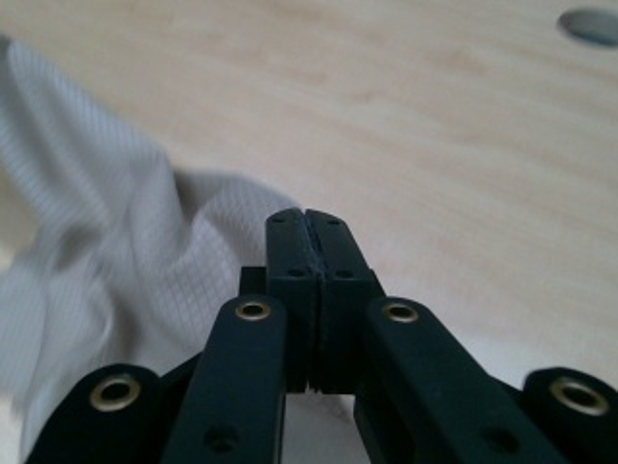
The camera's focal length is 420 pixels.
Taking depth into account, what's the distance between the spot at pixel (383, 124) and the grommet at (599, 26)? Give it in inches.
roughly 7.8 in
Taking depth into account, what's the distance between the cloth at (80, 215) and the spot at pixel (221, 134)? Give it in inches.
roughly 3.6 in
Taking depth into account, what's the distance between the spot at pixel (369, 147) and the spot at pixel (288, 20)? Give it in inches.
roughly 5.5 in
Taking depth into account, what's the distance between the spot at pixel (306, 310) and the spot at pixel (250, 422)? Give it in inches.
roughly 1.3 in
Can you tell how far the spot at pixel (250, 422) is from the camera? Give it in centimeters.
The spot at pixel (250, 422) sits about 4.9 cm away.
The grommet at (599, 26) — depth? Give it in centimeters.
About 31.8 cm from the camera.
